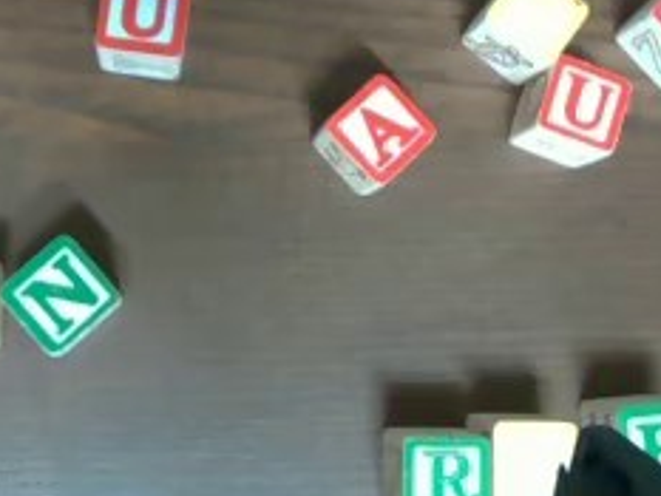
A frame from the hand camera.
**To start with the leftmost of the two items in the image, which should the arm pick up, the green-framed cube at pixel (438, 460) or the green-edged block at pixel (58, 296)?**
the green-edged block

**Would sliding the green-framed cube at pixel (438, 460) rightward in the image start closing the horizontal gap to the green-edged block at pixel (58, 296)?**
no

